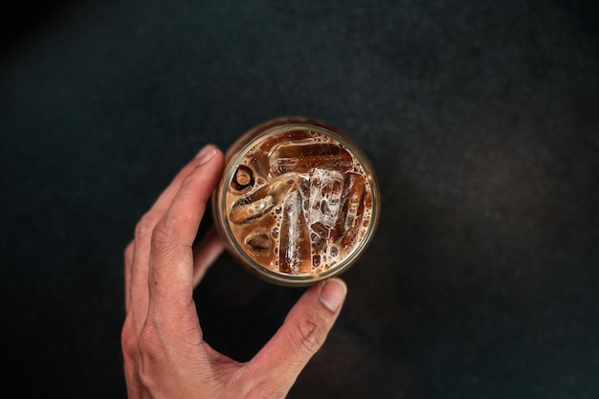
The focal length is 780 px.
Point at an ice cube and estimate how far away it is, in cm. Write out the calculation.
Pixel: (308, 157)
Endpoints: (269, 158), (350, 156)
Span in pixels = √((350 − 269)² + (158 − 156)²) = 81 px
Real span ≈ 3.9 cm
Depth = focal length × real span ÷ span in pixels = 780 × 3.9 ÷ 81 = 37.6 cm
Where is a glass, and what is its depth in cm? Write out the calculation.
Pixel: (297, 201)
Endpoints: (270, 121), (320, 279)
Span in pixels = √((320 − 270)² + (279 − 121)²) = 166 px
Real span ≈ 8.1 cm
Depth = focal length × real span ÷ span in pixels = 780 × 8.1 ÷ 166 = 38.1 cm
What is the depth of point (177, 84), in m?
0.473
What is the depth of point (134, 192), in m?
0.473
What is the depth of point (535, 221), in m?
0.466
